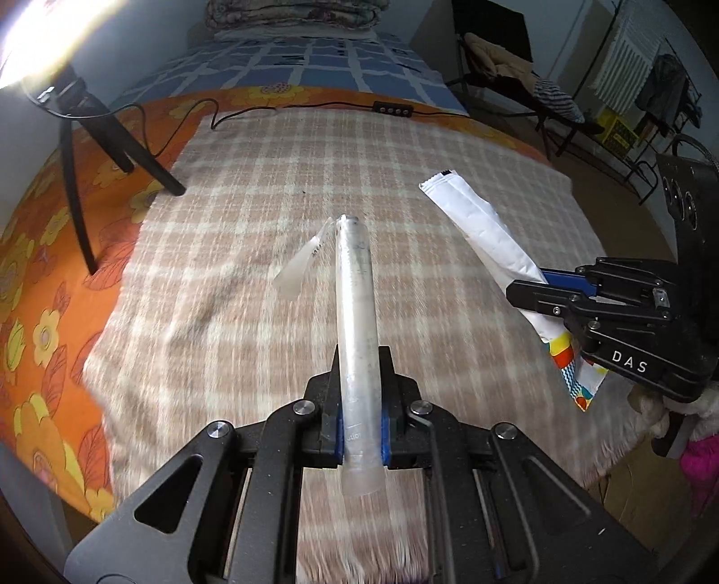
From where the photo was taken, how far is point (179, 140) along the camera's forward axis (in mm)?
280

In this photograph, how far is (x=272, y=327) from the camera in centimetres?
18.4

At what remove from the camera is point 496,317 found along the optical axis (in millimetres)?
223

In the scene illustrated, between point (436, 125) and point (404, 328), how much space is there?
0.365 m

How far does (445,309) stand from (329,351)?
0.325ft

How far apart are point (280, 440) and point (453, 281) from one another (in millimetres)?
202

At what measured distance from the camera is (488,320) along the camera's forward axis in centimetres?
22.0

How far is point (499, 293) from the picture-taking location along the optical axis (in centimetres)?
23.7

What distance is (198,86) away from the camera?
0.424 m

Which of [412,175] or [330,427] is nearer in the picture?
[330,427]

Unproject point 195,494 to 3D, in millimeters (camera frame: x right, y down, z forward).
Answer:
(-37, 47, 40)

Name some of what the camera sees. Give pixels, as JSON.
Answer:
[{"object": "clear plastic bag", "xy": [354, 314]}]

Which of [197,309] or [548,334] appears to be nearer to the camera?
[548,334]

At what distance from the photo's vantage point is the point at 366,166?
286 mm

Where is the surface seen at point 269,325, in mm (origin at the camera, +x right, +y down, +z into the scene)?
(-64, 29, 184)

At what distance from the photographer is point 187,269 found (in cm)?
19.1

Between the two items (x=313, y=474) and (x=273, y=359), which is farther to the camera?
(x=273, y=359)

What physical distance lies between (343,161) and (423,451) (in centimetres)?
28.6
